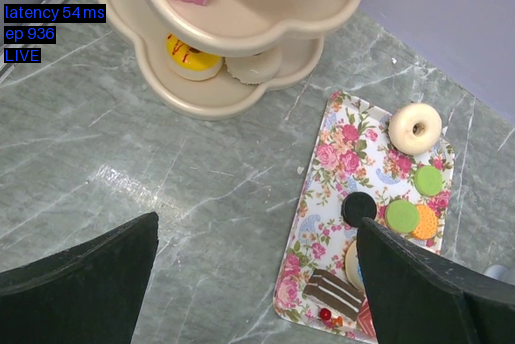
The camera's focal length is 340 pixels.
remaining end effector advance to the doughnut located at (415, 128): 279 mm
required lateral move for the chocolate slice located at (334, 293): right
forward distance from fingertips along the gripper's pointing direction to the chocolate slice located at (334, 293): 69 mm
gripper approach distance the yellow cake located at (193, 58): 265 mm
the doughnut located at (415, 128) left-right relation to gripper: right
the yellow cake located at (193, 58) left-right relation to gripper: left
